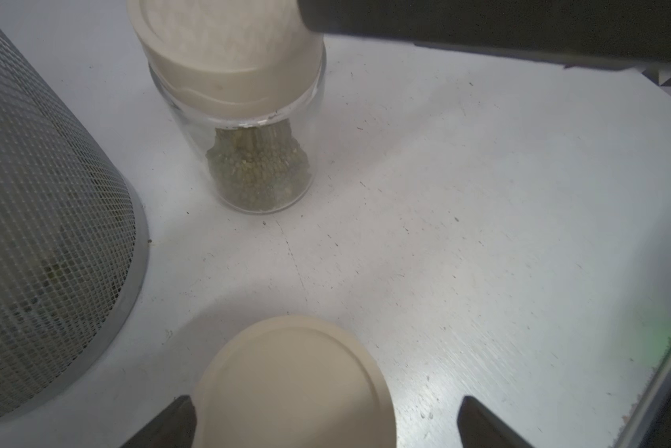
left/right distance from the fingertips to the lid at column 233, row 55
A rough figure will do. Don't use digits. Left three centimetres.
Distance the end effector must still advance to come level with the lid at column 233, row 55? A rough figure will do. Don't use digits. Six centimetres.
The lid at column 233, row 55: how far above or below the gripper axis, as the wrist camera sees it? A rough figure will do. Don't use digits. Up ten centimetres.
